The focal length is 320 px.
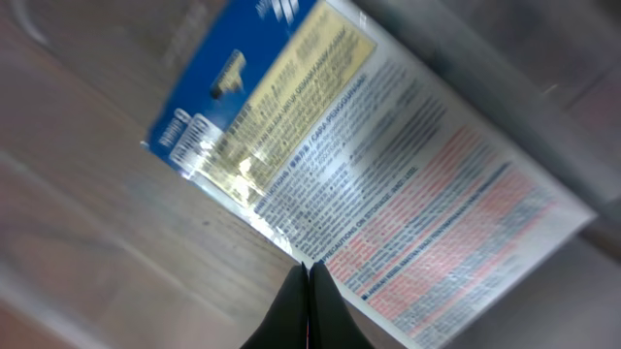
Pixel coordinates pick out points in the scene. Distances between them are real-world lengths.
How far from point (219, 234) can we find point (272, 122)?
8.3 cm

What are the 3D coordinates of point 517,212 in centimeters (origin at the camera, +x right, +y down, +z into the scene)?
(8.9, 1.7, 13.2)

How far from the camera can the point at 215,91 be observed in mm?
140

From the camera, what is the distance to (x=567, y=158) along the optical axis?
0.15 metres

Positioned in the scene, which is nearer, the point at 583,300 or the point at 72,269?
the point at 583,300

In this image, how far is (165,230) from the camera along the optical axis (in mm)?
191

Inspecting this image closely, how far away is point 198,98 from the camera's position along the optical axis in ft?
0.47

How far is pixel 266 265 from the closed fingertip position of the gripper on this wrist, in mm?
100

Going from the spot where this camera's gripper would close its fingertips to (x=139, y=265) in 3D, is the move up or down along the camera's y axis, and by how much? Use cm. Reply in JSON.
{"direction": "down", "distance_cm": 2.4}

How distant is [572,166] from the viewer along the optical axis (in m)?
0.15

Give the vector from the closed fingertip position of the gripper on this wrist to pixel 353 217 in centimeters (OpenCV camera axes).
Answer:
(2.2, -1.4, 5.2)

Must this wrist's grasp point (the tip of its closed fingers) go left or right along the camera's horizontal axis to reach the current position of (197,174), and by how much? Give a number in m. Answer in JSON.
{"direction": "left", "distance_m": 0.054}

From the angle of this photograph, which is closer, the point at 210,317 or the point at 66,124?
the point at 66,124

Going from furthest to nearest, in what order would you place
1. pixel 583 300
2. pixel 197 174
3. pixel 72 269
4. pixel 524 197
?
1. pixel 72 269
2. pixel 583 300
3. pixel 197 174
4. pixel 524 197

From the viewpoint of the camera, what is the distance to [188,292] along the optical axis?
20.2cm

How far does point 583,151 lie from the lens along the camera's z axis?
0.15m

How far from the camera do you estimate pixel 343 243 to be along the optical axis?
0.495 ft

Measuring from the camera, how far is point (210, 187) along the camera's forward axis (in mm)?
154

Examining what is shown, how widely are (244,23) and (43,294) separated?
23.1cm

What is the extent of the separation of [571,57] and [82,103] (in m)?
0.25

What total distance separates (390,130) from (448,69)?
4.7 centimetres

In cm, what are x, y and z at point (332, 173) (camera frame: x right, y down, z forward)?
(1.1, 0.0, 14.3)

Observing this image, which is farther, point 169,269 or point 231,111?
point 169,269

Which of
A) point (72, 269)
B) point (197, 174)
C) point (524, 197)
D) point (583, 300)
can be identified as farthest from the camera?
point (72, 269)

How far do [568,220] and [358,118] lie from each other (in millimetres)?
98

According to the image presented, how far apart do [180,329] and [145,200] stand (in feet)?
0.31

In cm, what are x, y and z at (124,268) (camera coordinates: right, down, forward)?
(-11.8, 6.1, 20.2)
